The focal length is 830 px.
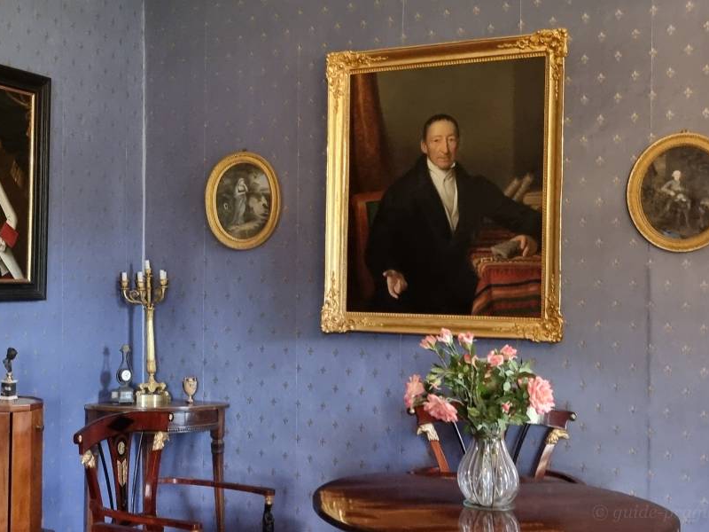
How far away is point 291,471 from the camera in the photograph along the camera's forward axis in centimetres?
469

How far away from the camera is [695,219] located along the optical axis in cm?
384

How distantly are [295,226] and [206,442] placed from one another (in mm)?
1415

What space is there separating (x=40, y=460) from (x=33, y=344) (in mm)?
707

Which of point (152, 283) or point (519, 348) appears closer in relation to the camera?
point (519, 348)

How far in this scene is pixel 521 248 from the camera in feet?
13.6

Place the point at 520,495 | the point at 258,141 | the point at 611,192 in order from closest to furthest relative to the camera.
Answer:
the point at 520,495 → the point at 611,192 → the point at 258,141

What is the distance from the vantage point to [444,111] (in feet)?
14.2

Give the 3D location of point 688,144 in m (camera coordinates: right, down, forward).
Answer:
(1.56, -0.56, 3.85)

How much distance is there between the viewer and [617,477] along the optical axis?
3974mm

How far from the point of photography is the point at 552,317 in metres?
4.07

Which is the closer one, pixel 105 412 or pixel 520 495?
pixel 520 495

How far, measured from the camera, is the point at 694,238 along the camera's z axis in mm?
3838

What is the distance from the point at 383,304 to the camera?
4.45 metres

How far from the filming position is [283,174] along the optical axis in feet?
15.5

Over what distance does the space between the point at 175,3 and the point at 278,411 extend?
2.57 meters

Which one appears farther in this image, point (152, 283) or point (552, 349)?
point (152, 283)

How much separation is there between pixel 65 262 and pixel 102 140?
30.6 inches

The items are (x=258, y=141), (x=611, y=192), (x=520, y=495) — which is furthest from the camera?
(x=258, y=141)

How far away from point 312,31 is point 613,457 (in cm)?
280

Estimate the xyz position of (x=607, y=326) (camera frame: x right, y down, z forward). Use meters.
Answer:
(1.23, 0.29, 4.01)

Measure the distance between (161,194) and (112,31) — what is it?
3.31ft

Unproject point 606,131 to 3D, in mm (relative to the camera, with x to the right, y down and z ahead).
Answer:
(1228, -654, 4021)
